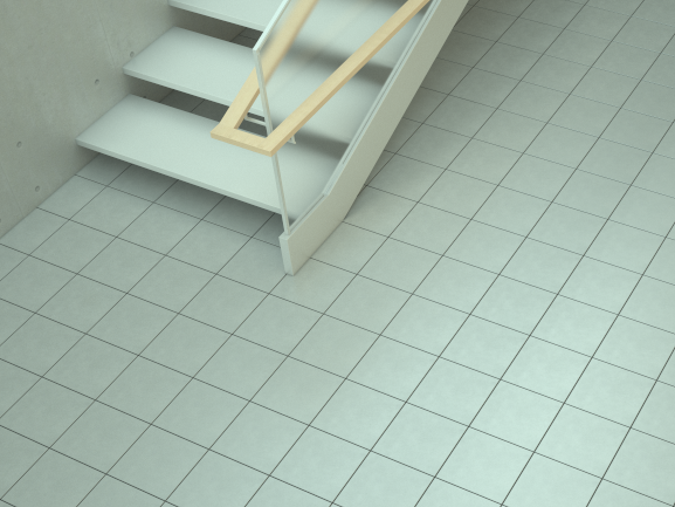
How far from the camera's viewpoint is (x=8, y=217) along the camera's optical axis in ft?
18.8

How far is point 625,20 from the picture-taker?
6.89 meters

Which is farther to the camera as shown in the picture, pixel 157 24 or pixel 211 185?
pixel 157 24

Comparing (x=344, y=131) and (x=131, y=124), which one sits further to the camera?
(x=131, y=124)

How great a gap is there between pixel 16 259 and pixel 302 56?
188cm

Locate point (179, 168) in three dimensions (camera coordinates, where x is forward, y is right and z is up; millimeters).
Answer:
(5753, -831, 416)

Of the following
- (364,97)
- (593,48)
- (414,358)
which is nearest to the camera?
(414,358)

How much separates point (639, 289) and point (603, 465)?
1.15 meters

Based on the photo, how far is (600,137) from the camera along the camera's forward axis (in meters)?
5.96

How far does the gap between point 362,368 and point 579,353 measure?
40.6 inches

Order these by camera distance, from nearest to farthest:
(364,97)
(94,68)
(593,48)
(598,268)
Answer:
(598,268), (364,97), (94,68), (593,48)

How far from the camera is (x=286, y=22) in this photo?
472 cm

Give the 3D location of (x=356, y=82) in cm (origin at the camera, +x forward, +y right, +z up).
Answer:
(537, 11, 80)

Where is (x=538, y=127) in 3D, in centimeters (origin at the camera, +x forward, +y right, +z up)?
(609, 117, 70)

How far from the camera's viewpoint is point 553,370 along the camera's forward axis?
15.1 ft

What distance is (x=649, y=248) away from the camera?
17.1 feet

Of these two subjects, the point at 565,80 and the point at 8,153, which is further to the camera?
the point at 565,80

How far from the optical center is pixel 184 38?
253 inches

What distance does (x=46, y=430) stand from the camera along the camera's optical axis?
4.61 metres

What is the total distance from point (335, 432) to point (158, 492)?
0.81m

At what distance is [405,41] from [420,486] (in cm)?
255

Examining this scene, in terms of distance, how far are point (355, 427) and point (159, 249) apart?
1646 millimetres

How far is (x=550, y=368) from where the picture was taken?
463cm
